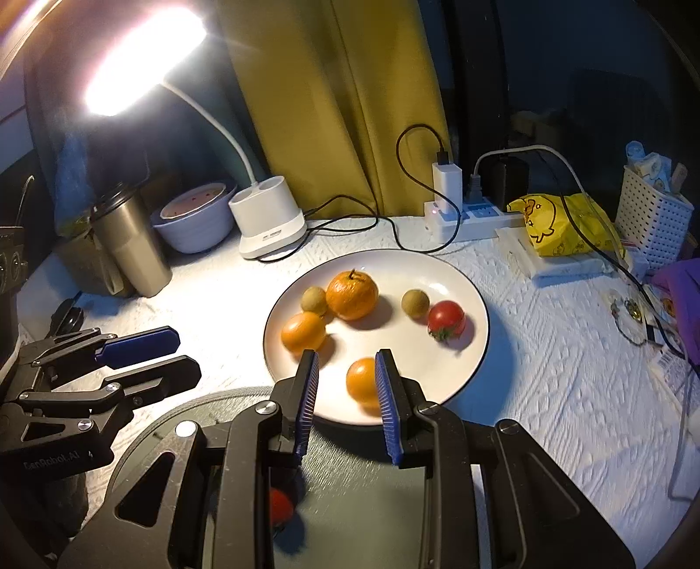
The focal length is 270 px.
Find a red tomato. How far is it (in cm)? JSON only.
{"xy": [446, 317], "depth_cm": 19.0}
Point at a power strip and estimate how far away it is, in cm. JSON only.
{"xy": [482, 218], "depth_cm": 29.4}
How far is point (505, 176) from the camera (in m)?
0.262
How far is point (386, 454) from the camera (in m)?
0.147
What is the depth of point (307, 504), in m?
0.127
